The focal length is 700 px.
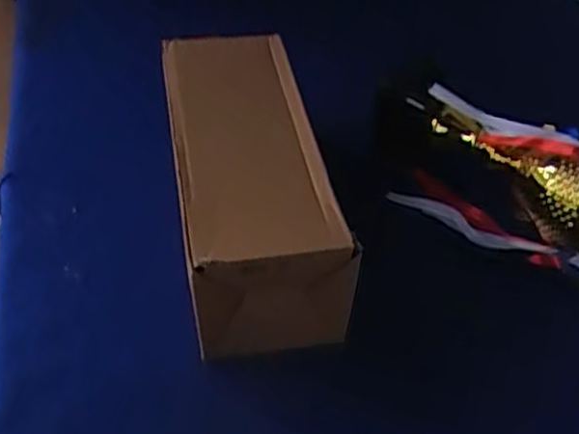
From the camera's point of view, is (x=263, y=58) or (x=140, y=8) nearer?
(x=263, y=58)

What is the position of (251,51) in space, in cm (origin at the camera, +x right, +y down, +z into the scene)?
(-3.1, -13.7, 58.2)

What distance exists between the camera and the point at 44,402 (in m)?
0.48

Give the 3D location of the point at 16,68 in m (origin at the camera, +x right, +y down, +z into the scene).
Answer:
(-0.274, -0.149, 0.711)

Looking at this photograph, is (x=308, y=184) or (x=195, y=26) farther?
(x=195, y=26)

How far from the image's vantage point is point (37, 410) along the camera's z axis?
0.47 metres

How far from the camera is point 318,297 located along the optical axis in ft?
1.57

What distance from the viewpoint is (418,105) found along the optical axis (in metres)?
0.59

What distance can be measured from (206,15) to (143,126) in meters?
0.12

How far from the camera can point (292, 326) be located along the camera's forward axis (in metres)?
0.50

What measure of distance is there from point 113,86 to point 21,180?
5.46 inches

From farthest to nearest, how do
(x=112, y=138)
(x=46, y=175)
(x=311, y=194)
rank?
(x=112, y=138), (x=46, y=175), (x=311, y=194)

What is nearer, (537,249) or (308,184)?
(308,184)

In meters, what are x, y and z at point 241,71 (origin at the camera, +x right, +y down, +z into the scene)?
(-0.039, -0.119, 0.579)

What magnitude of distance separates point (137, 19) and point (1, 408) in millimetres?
386

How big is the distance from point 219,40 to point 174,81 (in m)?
0.07

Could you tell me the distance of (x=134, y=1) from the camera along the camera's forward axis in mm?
699

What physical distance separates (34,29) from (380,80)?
404mm

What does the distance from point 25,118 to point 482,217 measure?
17.10 inches

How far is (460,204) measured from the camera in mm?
607

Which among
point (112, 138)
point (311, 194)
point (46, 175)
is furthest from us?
point (112, 138)

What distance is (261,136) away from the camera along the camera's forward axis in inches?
21.71

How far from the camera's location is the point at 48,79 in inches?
28.12
